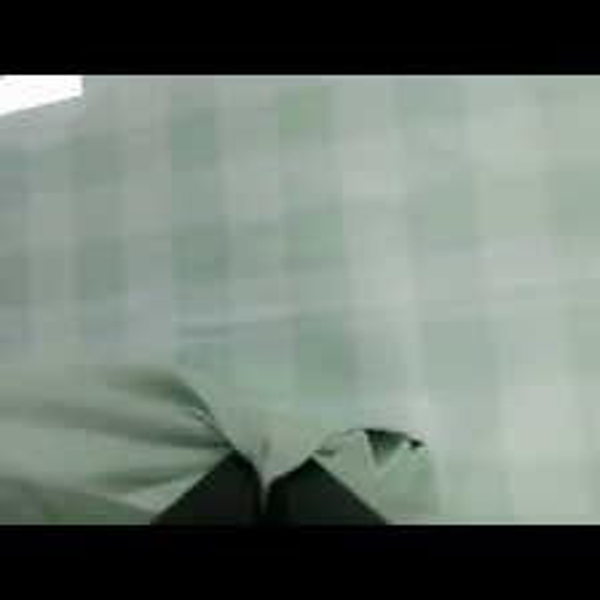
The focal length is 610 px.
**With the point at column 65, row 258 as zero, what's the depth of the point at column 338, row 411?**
around -2.7 inches

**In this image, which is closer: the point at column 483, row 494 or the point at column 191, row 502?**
the point at column 191, row 502

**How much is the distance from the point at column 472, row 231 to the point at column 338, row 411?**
around 5.5 inches

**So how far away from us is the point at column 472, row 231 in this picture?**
around 14.8 inches

